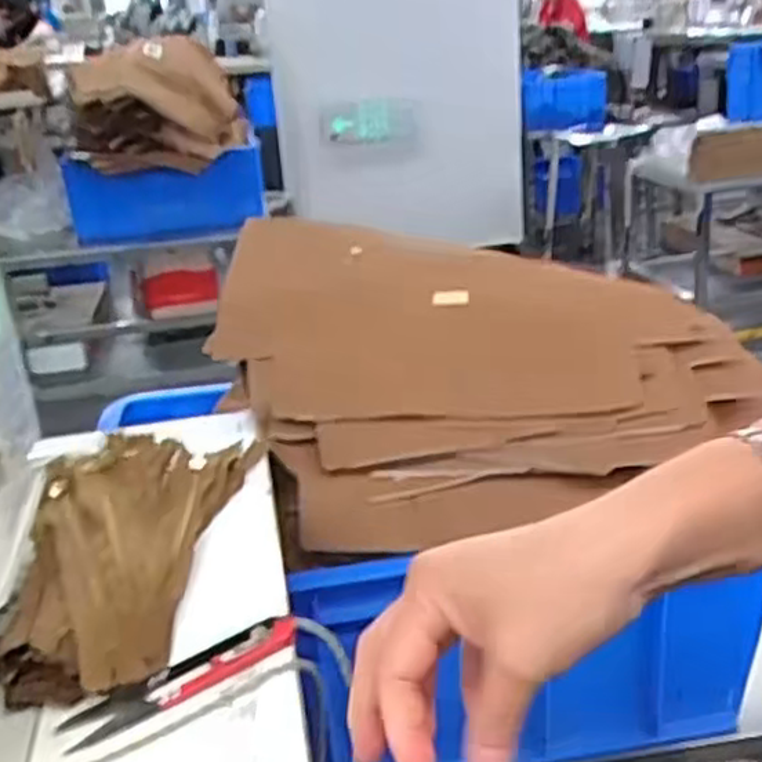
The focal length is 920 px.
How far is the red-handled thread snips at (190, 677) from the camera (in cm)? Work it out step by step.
Opposite edges: (65, 750), (296, 633)
Actual size ≈ 11.7 cm
Size in the image = √((296 − 65)² + (750 − 633)²) = 259 px
Distance = focal length × actual size / size in the image = 920 × 11.7 / 259 = 41.6 cm
